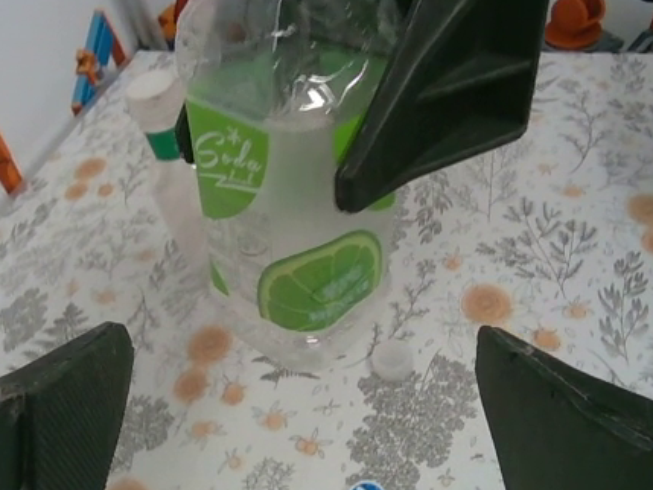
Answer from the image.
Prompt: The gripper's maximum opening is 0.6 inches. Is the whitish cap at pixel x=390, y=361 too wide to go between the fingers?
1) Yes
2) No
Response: 1

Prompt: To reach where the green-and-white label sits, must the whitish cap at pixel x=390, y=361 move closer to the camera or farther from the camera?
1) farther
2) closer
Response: 2

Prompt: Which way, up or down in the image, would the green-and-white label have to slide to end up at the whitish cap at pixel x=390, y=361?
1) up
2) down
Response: 2

